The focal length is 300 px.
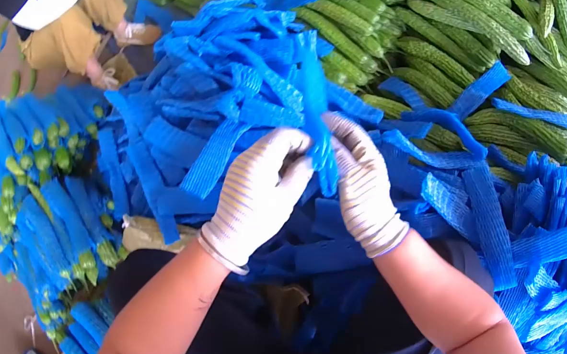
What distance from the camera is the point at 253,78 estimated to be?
0.531 m

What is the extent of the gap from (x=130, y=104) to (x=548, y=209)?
3.019ft

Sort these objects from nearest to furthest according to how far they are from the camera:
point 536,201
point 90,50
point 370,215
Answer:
point 370,215
point 536,201
point 90,50

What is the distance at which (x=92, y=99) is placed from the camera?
0.743m

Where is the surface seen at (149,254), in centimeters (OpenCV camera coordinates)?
(-20.0, 11.7, 39.6)

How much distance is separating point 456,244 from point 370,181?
18.5 cm

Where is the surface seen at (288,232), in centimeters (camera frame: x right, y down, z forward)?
(0.9, 11.8, 61.5)

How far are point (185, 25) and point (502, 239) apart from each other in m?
0.763

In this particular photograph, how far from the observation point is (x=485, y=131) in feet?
1.901

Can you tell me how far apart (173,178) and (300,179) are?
43.3cm

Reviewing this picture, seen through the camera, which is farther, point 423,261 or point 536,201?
point 536,201

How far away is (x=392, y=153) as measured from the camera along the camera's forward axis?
57.3 cm

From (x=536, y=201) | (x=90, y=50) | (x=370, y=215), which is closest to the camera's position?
(x=370, y=215)

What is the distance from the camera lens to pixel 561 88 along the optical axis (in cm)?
47.2

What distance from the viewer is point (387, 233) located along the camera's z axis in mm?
295

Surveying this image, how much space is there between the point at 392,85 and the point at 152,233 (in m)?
0.690

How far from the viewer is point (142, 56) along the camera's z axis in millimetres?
994

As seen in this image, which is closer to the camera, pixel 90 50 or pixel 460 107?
pixel 460 107

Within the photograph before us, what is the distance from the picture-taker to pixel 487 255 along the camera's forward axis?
402 mm

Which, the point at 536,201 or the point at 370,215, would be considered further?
the point at 536,201

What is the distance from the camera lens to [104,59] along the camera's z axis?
1.020 metres

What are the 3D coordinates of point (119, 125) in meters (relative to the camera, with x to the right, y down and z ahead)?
(-0.513, -0.144, 0.803)

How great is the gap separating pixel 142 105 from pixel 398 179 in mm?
592
